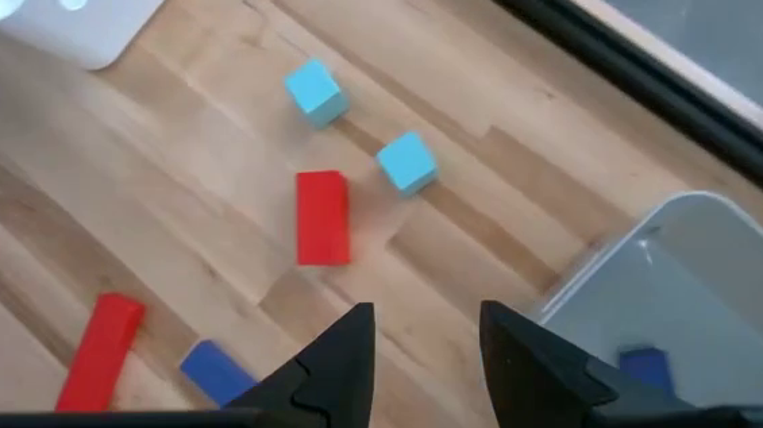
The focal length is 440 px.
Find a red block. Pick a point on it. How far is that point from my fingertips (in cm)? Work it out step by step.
Where the fingertips would meet: pixel (433, 319), depth ≈ 10.9 cm
Red block: pixel (116, 317), depth ≈ 30.9 cm
Forward = object depth - fingertip depth = 30.9 - 10.9 = 20.0 cm
Right of the fingertips ≈ -20.6 cm
Down from the fingertips ≈ 3.4 cm
Total distance = sqrt(forward^2 + right^2 + down^2) = sqrt(20.0^2 + (-20.6)^2 + 3.4^2) = 28.9 cm
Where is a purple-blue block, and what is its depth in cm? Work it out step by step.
Location: (209, 366)
Edges: (203, 389), (230, 359)
Size in pixels = sqrt((230 - 203)^2 + (389 - 359)^2) = 40 px
Real size ≈ 2.8 cm
Distance = focal length * real size / size in pixels = 440 * 2.8 / 40 = 30.8 cm
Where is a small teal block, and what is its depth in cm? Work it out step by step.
Location: (315, 89)
Edges: (299, 68), (334, 119)
Size in pixels = sqrt((334 - 299)^2 + (119 - 68)^2) = 62 px
Real size ≈ 4.1 cm
Distance = focal length * real size / size in pixels = 440 * 4.1 / 62 = 29.1 cm
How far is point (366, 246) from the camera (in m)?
0.310
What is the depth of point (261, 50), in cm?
33.0
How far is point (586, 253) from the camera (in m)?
0.293
